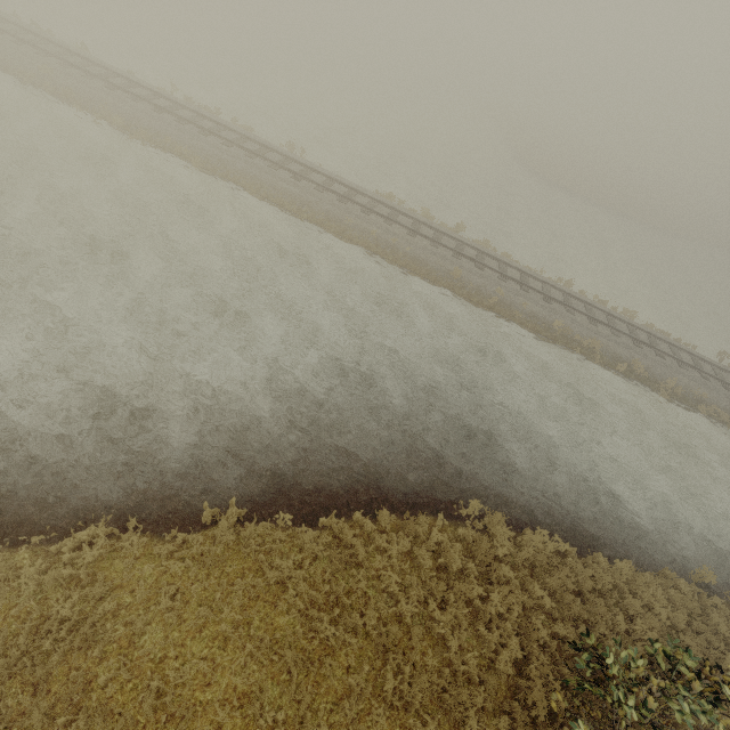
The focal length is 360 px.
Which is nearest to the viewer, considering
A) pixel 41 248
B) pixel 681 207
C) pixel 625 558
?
pixel 625 558

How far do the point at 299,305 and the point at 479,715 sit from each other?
522 inches

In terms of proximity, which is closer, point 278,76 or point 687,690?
point 687,690

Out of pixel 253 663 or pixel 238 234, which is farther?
pixel 238 234

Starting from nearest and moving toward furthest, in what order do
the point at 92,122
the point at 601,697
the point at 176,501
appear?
the point at 601,697 < the point at 176,501 < the point at 92,122

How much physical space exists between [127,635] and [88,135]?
73.2ft

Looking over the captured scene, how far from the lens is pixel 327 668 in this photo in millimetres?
7371

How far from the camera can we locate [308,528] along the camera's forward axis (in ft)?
28.6

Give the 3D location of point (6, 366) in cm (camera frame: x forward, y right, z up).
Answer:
(960, -944, -5)

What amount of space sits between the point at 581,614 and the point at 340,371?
9.89 m

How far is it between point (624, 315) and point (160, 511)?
2698cm

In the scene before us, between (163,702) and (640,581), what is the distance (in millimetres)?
12296

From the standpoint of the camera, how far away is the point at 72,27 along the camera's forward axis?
27766mm

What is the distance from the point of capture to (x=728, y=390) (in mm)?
20500

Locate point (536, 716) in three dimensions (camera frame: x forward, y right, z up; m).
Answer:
(8.02, 3.77, -7.73)

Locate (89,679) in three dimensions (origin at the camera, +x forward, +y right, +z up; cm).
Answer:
(639, -483, -551)

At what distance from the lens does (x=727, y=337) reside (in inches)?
1136

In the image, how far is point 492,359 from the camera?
16625 millimetres

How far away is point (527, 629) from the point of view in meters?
8.95

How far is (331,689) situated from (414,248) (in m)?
18.3

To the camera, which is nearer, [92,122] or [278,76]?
[92,122]
